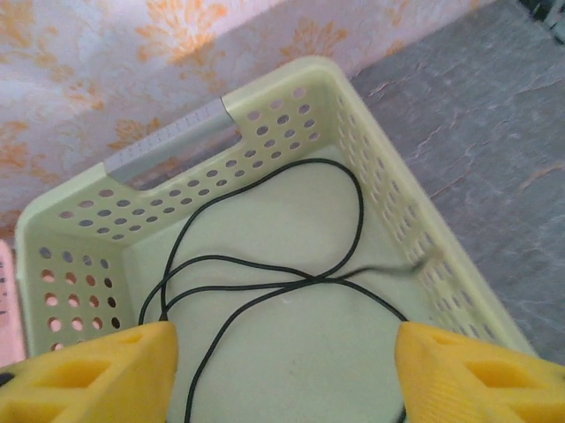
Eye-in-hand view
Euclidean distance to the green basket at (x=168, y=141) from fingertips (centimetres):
14.4
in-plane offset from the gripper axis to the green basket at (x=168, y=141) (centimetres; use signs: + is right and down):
(-6.8, -2.1)
